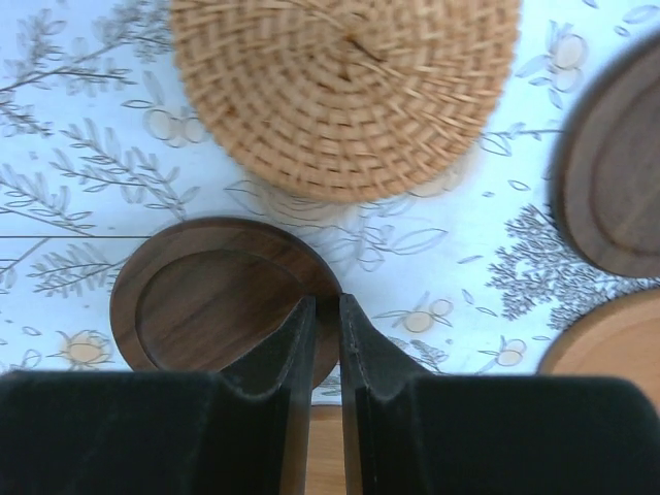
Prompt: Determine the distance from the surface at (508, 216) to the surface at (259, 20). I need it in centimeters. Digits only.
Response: 10.6

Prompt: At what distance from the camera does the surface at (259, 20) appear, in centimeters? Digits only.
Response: 11.3

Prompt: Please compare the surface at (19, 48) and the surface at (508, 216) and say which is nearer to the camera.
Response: surface at (19, 48)

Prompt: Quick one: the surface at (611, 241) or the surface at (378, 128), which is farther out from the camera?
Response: surface at (611, 241)

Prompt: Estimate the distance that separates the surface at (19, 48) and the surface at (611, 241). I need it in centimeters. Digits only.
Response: 20.2

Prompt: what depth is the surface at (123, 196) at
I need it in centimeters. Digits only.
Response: 13.7

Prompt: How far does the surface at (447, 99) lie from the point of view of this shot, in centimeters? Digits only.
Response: 12.3

